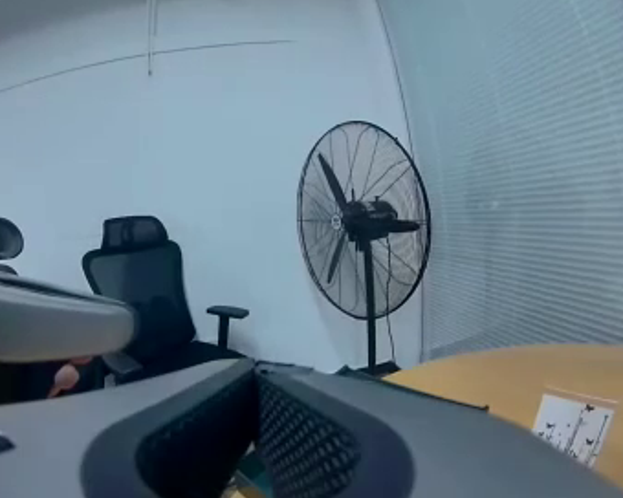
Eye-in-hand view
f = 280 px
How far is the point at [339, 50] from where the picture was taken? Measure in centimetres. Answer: approx. 152.6 centimetres
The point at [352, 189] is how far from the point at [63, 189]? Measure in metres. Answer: approx. 1.640 metres
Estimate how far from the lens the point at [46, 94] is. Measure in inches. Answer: approx. 42.5 inches
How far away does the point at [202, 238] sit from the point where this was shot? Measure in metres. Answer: approx. 1.461 metres
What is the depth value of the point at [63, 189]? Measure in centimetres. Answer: approx. 120.2 centimetres
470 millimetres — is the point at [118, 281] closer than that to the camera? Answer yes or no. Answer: no
